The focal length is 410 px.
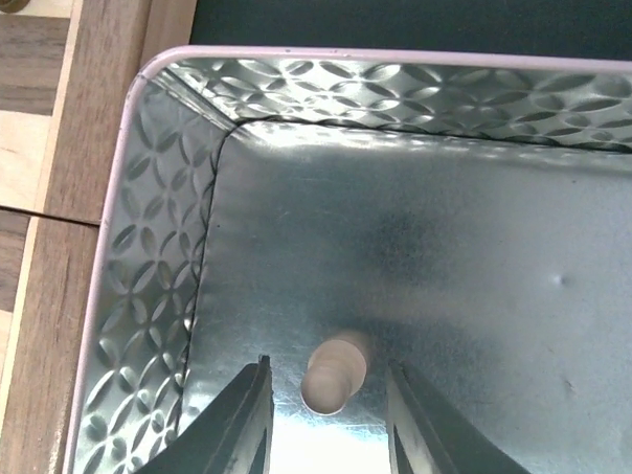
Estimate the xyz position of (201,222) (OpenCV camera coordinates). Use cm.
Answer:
(-3.5, -0.5, 12.7)

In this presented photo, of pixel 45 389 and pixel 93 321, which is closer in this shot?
pixel 93 321

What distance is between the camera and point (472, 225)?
4.48 inches

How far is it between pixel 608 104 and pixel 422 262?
56 millimetres

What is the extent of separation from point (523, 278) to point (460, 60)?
64 mm

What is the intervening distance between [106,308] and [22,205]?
5.6cm

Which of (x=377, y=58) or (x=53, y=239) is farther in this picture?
(x=53, y=239)

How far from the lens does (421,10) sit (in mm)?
123

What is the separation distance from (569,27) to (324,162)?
7.8 centimetres

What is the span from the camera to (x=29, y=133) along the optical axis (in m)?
0.12

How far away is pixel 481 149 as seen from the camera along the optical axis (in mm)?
115

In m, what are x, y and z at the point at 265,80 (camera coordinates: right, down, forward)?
(-0.011, -0.036, 0.093)

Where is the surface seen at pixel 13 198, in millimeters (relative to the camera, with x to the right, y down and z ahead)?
(-90, -11, 120)

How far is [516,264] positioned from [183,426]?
0.11m

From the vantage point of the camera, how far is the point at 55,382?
0.11 meters

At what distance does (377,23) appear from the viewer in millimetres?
126

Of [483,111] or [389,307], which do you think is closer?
[483,111]

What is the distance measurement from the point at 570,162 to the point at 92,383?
0.13 m

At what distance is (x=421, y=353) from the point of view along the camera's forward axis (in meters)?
0.12

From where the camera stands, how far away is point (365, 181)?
12.1 centimetres

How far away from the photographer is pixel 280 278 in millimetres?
124
